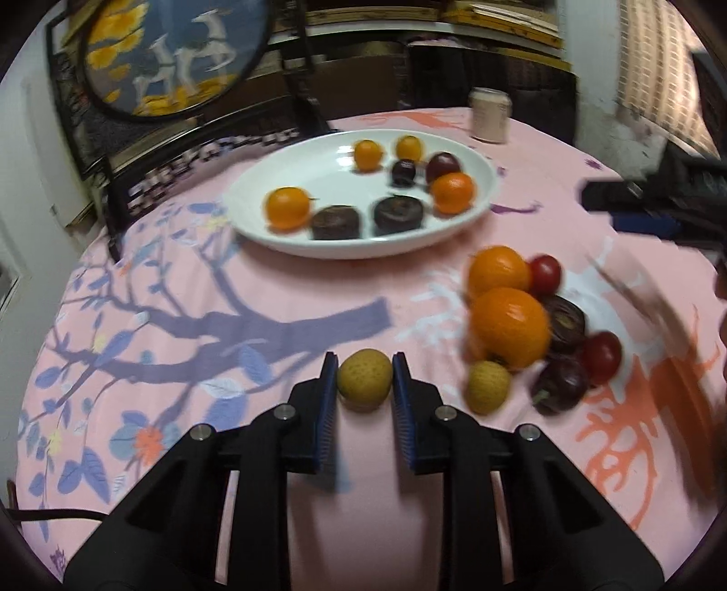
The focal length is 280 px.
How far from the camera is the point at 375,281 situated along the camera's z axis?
0.186 metres

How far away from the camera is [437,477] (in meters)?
0.101

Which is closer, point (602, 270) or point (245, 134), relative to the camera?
point (602, 270)

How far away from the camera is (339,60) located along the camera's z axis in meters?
0.819

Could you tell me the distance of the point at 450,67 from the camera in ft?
6.086

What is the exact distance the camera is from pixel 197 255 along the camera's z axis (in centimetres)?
23.1

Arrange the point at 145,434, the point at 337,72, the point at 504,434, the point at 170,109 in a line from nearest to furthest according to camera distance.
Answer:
the point at 504,434 < the point at 145,434 < the point at 170,109 < the point at 337,72

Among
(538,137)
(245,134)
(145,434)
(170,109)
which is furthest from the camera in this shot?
(538,137)

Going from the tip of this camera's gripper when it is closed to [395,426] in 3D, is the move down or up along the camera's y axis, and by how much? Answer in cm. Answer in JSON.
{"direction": "down", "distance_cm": 3.1}

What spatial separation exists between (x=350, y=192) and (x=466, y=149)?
0.140 meters

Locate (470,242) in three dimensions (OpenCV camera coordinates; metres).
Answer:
(0.084, -0.036, 0.206)

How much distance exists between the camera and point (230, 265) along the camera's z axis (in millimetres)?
213

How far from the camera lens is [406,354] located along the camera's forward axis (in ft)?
0.483

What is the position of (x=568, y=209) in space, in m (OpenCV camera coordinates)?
(0.222, -0.085, 0.234)

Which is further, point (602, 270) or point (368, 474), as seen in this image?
point (602, 270)

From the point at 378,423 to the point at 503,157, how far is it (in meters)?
0.374

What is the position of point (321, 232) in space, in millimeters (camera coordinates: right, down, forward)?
(-29, -39, 189)

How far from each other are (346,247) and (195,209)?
0.253m

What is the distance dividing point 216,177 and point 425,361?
0.405 metres

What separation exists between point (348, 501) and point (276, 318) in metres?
0.117

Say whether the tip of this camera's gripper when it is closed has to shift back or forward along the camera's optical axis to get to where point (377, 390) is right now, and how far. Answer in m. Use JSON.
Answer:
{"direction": "back", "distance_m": 0.023}

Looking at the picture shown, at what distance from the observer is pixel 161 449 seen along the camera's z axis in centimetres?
11.1

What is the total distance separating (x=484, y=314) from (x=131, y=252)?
15.12 inches

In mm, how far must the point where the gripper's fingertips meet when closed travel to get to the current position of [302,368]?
38

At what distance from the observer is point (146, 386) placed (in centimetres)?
14.0

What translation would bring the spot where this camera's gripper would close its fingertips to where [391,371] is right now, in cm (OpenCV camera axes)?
(1.2, 0.1, -1.5)

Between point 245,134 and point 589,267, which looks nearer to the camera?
point 589,267
